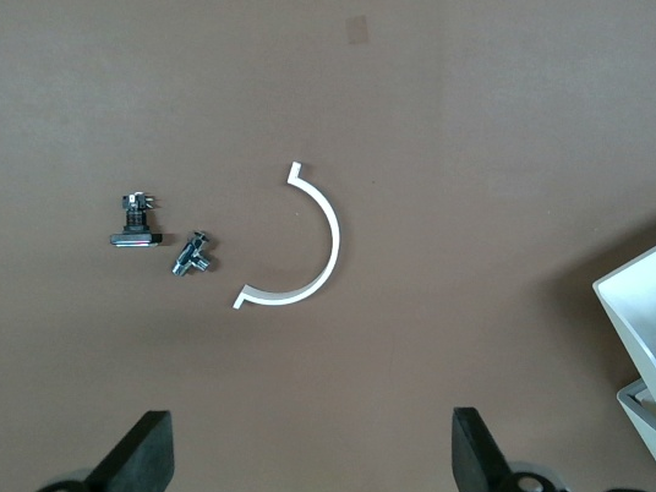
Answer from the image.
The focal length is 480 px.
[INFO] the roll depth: Roll not visible
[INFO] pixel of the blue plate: Blue plate not visible
